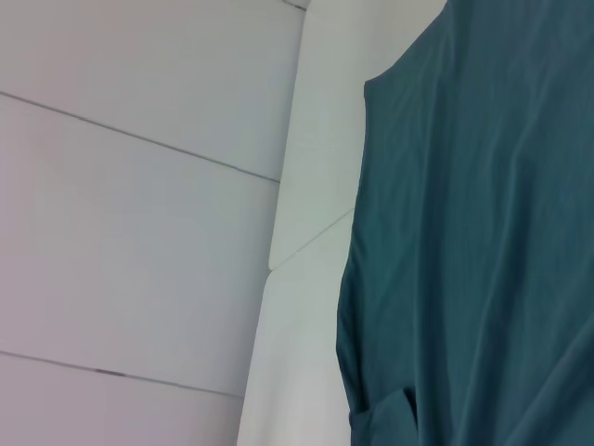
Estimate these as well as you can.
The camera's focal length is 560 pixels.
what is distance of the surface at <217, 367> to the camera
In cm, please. 95.4 cm.
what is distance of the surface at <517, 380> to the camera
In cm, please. 35.6 cm.
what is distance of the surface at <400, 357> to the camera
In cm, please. 48.7 cm.
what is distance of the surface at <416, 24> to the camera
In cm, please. 65.5 cm.
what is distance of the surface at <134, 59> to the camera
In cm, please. 103.2 cm.
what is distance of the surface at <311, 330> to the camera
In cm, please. 70.0 cm.
